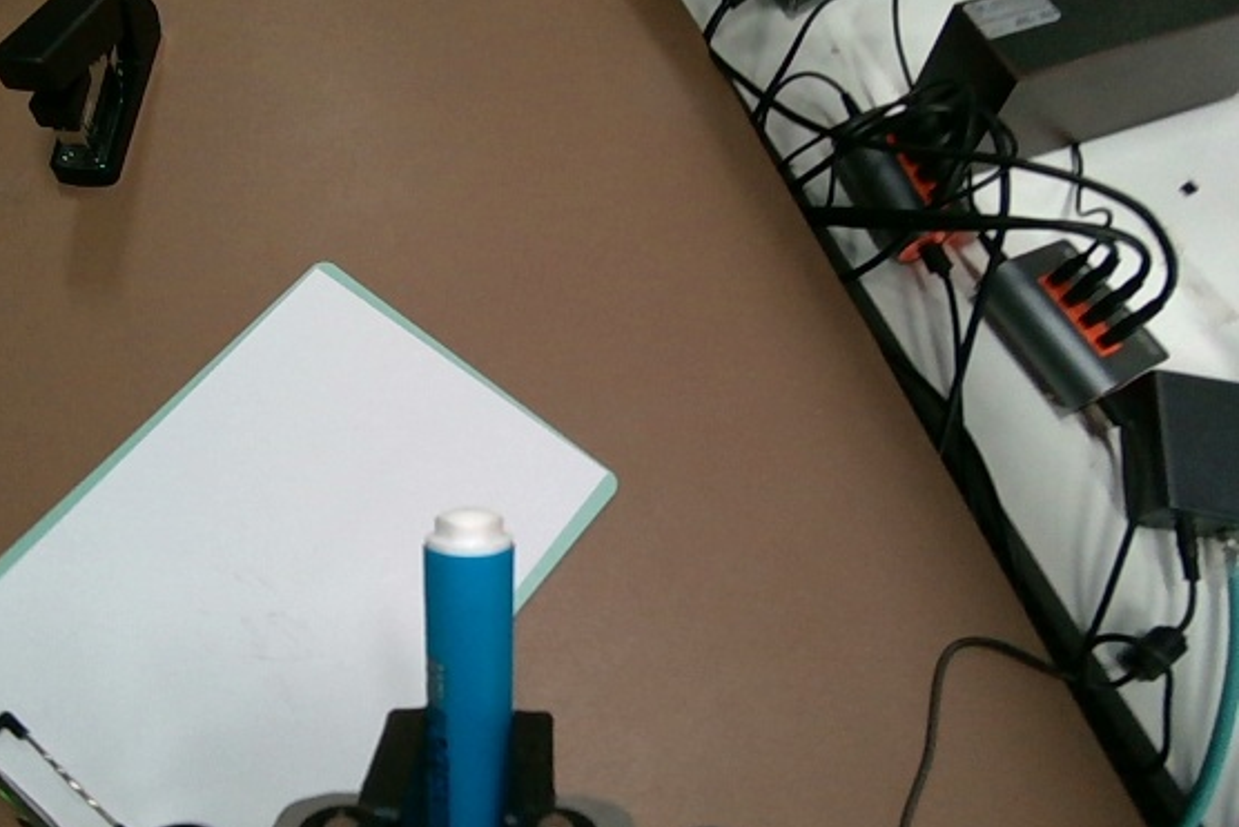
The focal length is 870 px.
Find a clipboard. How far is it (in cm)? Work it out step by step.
Location: (192, 649)
Opposite edges: (23, 819), (482, 377)
Apparent size = sqrt((482 - 23)**2 + (819 - 377)**2) = 637 px
Physical size ~ 30.7 cm
Distance = focal length * physical size / apparent size = 870 * 30.7 / 637 = 41.9 cm
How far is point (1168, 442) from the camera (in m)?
0.459
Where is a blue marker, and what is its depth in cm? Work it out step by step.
Location: (469, 560)
Opposite edges: (431, 746), (506, 746)
Apparent size = 506 - 431 = 75 px
Physical size ~ 1.3 cm
Distance = focal length * physical size / apparent size = 870 * 1.3 / 75 = 15.1 cm
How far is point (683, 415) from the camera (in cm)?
48.1
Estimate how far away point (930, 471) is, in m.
0.474
